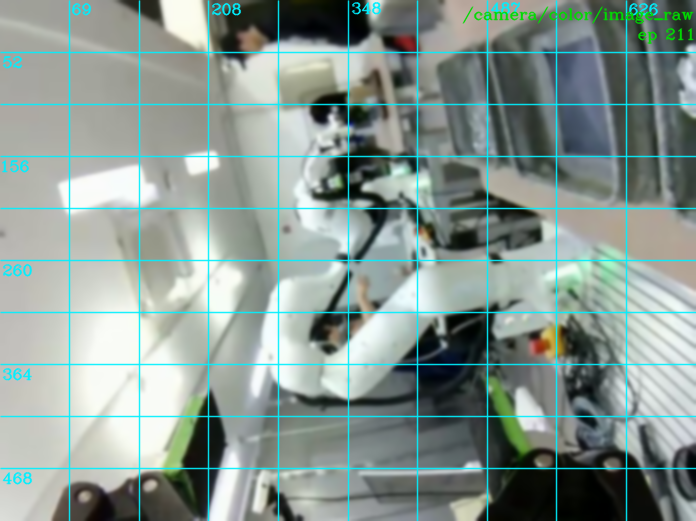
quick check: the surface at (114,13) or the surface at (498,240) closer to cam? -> surface at (498,240)
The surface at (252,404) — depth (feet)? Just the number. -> 14.6
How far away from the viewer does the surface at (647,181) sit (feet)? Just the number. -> 1.3
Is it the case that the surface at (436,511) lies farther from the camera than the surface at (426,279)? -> yep
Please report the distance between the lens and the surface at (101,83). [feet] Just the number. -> 9.7
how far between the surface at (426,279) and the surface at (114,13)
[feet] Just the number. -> 13.1
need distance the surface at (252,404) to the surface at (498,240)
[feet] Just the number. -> 9.9
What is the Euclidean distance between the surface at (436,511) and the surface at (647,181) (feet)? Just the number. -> 11.4
